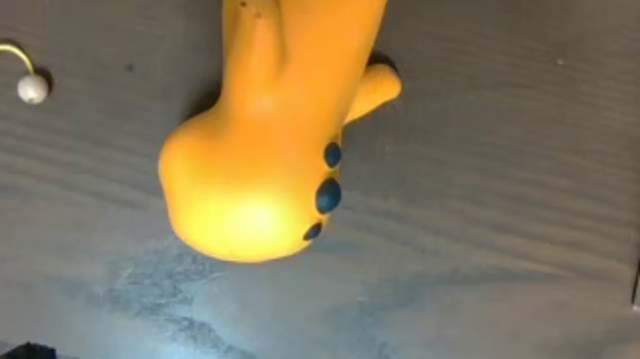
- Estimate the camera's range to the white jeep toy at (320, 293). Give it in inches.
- The camera can't see the white jeep toy from here.
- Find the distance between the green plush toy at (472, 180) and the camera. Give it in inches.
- I don't see the green plush toy anywhere in the frame.
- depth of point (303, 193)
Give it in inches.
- 9.1 inches.
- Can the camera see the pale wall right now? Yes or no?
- No.
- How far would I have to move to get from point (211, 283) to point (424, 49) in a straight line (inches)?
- 5.6 inches.
